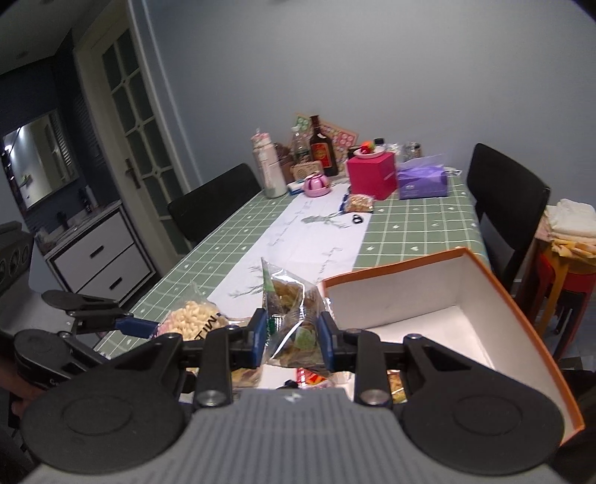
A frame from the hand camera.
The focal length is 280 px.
depth at the spot at <329, 352>: 0.097 metres
the spot at <343, 137> depth (from camera): 1.043 metres
camera-to-spot at <310, 228> distance: 0.764 metres
greater camera distance (the spot at <73, 175>, the spot at <387, 338>): the spot at <73, 175>
camera range to the spot at <211, 168>: 1.396 metres
the spot at <266, 11> depth estimate: 0.826 metres
Distance (the spot at <73, 175>, the spot at <310, 228>): 2.409 metres
the spot at <211, 168> ↔ the spot at <329, 352> distance: 1.454 metres
